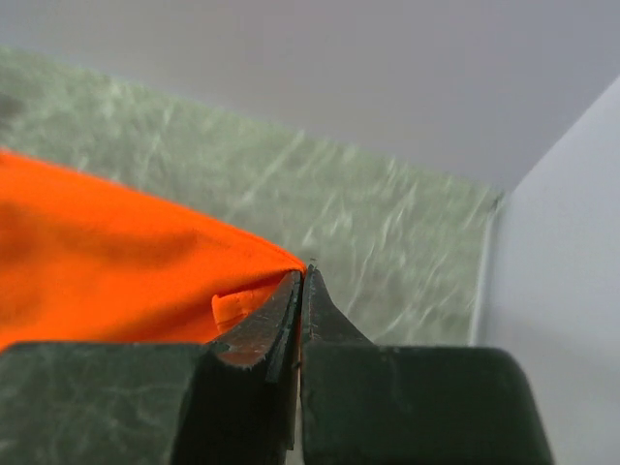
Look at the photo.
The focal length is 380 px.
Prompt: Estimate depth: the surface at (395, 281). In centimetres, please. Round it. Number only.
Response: 55

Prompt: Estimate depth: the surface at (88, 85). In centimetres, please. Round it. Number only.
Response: 68

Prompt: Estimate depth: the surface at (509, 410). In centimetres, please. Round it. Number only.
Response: 3

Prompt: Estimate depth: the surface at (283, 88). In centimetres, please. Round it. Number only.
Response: 60

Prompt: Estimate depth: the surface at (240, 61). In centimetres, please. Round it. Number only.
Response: 58

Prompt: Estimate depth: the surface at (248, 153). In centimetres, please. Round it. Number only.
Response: 63

